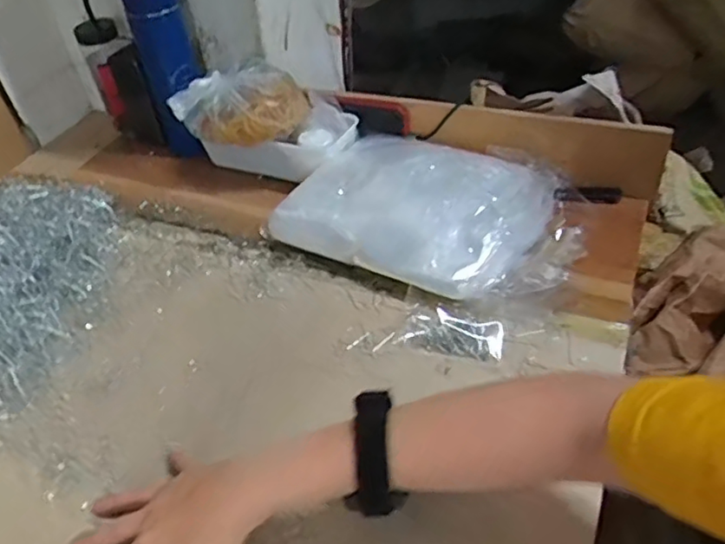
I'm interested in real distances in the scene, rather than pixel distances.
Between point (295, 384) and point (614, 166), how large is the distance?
434 mm

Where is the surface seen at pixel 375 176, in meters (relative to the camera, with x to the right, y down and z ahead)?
(0.015, -0.105, 0.677)

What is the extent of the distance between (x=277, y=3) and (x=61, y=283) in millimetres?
422

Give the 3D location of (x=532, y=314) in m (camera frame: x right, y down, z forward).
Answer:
(0.159, 0.040, 0.581)

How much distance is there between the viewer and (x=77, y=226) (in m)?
0.674

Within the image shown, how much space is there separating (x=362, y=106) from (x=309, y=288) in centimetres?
24.5

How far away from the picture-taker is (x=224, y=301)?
636 mm

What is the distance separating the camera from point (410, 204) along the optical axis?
63.2cm

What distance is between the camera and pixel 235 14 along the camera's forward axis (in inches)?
29.56

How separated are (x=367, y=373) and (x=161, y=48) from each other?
0.477 metres

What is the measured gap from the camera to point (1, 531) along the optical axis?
0.471 metres

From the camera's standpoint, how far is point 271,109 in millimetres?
713

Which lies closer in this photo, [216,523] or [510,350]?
[216,523]

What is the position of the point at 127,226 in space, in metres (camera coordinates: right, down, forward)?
(-0.283, -0.055, 0.744)

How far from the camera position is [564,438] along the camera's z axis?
1.138 feet

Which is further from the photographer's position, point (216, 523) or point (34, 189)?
point (34, 189)

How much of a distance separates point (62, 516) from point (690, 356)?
57.0cm

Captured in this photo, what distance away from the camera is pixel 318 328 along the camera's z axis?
602 mm

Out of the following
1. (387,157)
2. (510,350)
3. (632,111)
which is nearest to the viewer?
(510,350)

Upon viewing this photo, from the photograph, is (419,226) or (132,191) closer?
(419,226)

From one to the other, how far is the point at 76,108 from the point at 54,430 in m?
0.582

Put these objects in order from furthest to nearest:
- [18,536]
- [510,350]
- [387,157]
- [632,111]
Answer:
[632,111]
[387,157]
[510,350]
[18,536]

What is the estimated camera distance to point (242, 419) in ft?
1.744
